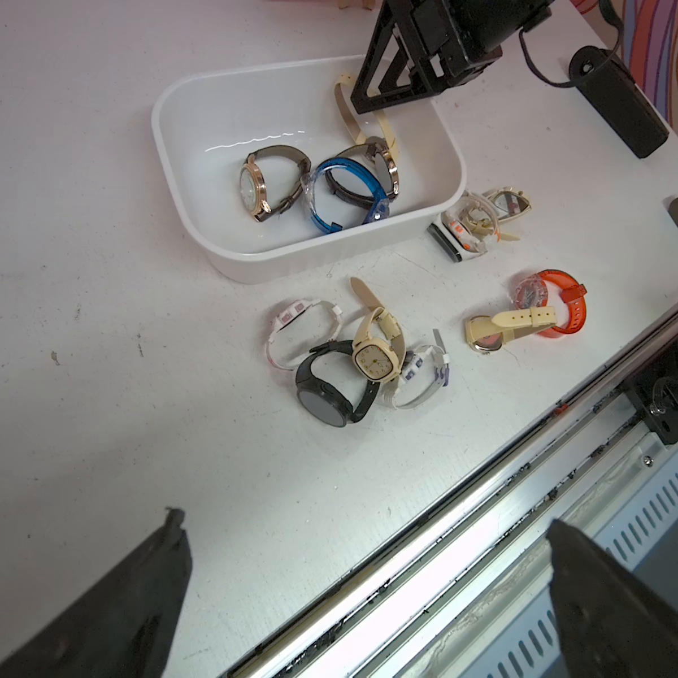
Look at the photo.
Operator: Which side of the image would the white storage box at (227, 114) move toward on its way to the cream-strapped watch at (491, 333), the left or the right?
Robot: Right
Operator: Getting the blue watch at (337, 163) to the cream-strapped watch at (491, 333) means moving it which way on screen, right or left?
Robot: Right
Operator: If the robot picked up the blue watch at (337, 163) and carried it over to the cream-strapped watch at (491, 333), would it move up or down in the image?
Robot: Down
